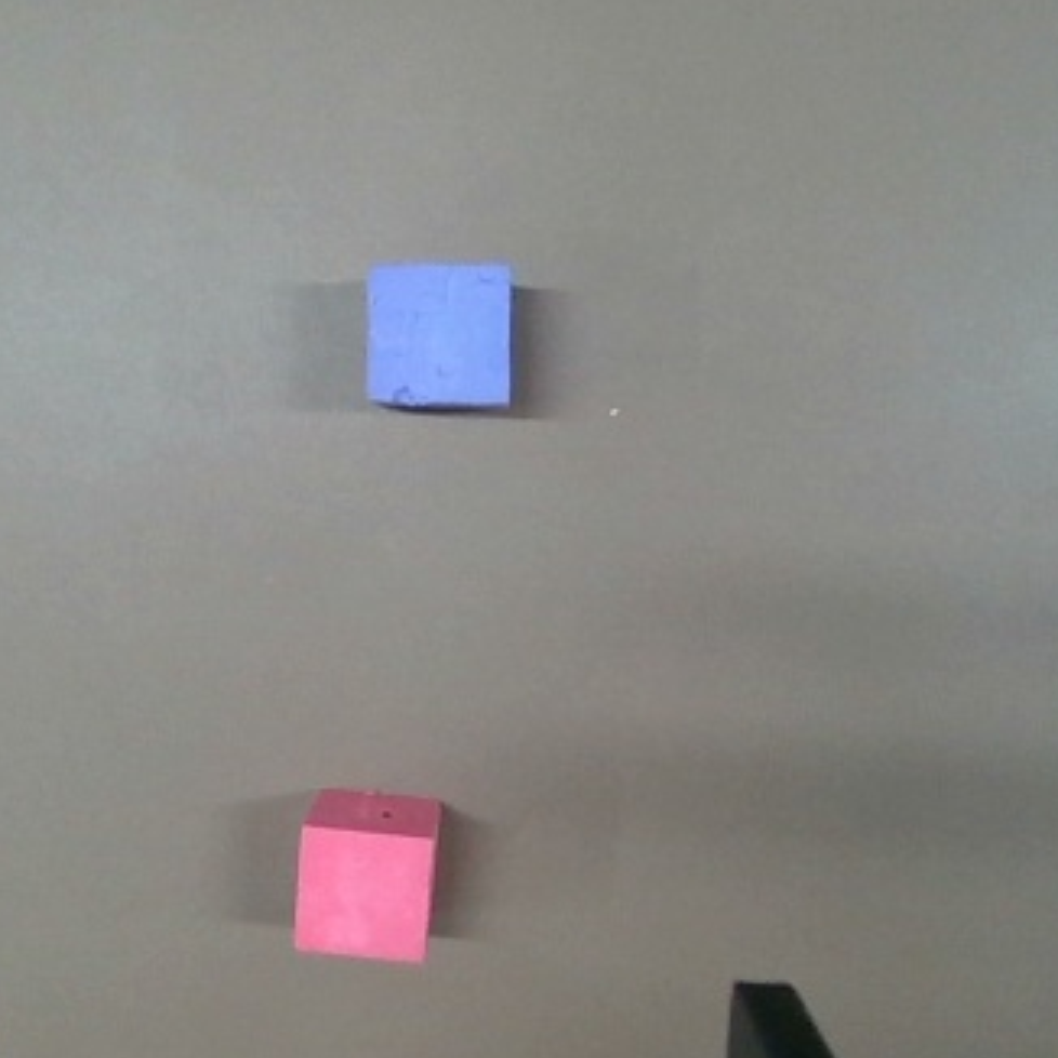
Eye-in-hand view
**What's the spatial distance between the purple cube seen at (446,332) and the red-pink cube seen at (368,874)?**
Roughly 9.6 in.

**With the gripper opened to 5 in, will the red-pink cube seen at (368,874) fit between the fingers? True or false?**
True.

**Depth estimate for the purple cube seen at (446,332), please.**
Roughly 21.3 in.

